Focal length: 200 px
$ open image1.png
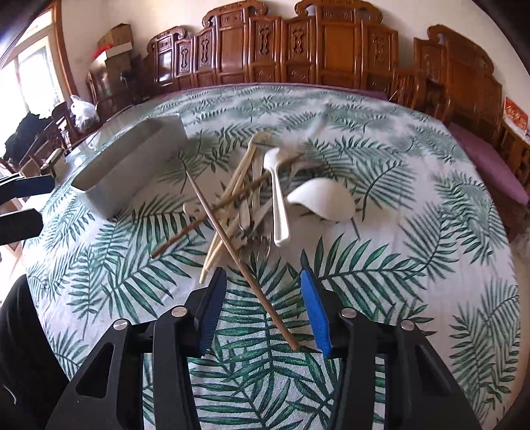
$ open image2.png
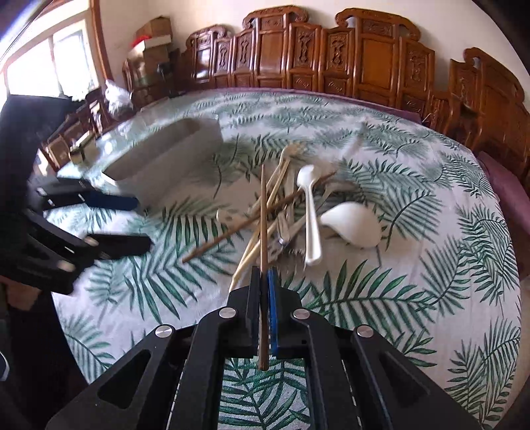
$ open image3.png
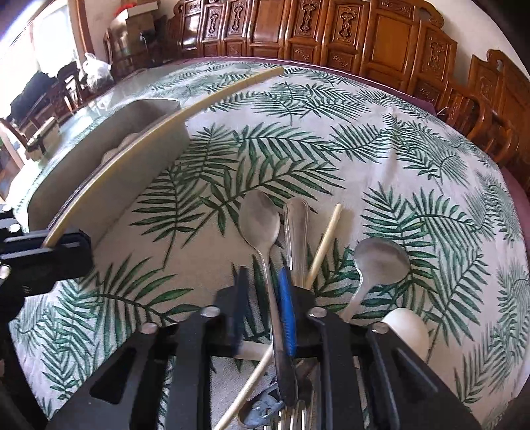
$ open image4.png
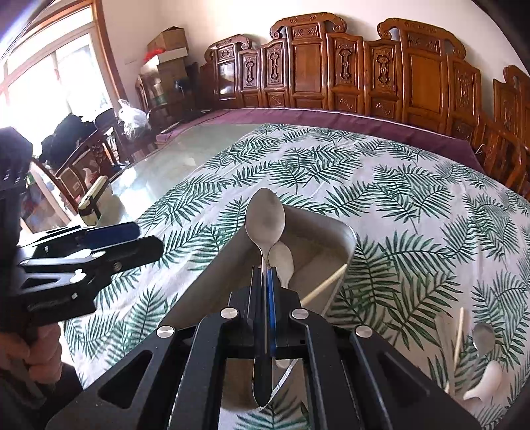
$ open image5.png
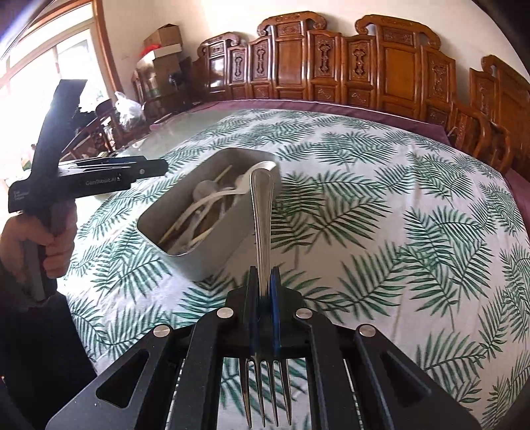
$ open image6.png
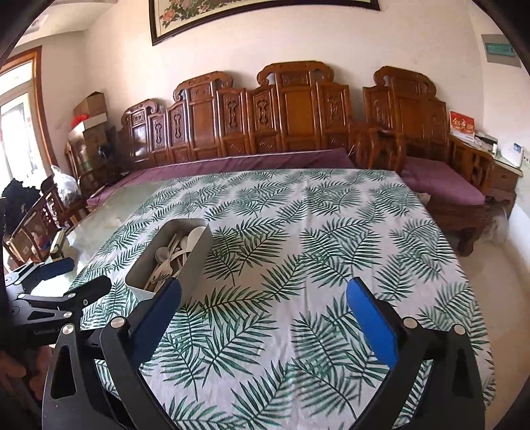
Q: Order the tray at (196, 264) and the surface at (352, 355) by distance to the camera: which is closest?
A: the surface at (352, 355)
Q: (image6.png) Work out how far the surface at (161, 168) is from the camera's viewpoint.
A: 148.1 centimeters
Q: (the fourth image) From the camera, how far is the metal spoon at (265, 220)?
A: 14.8 centimeters
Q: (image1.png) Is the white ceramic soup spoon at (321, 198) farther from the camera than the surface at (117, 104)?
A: no
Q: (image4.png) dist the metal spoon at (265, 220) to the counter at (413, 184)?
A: 32.7 centimeters
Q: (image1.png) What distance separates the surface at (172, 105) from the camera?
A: 56.2 centimeters
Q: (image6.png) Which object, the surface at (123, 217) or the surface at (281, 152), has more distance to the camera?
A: the surface at (281, 152)
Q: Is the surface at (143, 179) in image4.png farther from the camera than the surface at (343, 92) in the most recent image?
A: no
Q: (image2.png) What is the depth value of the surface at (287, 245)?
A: 19.2 centimeters
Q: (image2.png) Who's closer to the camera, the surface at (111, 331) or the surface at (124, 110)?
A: the surface at (111, 331)
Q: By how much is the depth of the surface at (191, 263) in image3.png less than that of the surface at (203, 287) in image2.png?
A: 3.5 centimeters
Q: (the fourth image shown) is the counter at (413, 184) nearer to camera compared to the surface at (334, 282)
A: no
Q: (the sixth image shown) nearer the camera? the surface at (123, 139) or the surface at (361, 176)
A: the surface at (361, 176)
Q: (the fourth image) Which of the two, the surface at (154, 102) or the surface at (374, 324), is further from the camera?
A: the surface at (154, 102)
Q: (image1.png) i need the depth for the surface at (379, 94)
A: 80.2 centimeters
